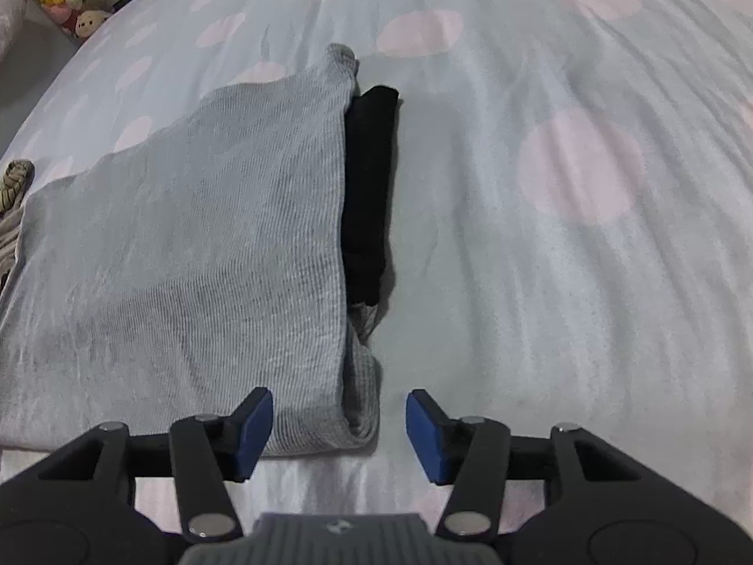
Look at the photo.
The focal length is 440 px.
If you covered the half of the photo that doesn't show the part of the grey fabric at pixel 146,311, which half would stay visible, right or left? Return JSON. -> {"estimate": "left"}
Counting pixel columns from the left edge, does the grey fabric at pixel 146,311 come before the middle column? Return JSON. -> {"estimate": "yes"}
